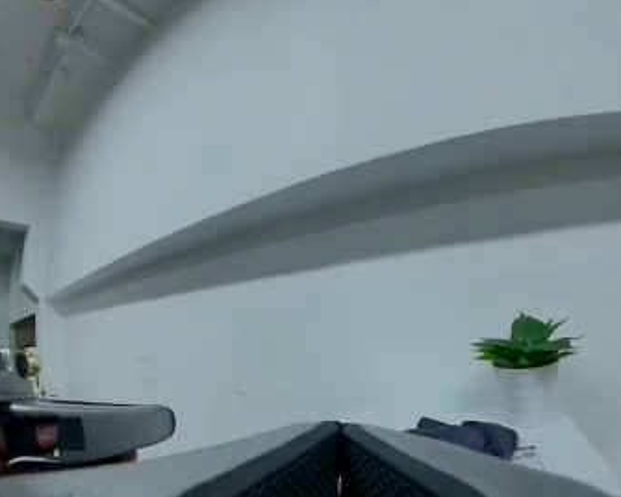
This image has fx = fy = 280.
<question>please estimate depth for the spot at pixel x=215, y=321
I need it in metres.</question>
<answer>0.891 m</answer>
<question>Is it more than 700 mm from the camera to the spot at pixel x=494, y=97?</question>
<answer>no</answer>
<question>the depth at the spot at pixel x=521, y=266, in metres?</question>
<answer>0.462 m</answer>
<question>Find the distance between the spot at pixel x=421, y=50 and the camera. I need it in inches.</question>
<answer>19.6 in</answer>
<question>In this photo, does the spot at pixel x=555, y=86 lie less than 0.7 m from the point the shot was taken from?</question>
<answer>yes</answer>
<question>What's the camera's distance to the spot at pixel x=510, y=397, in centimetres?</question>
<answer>31.0 cm</answer>
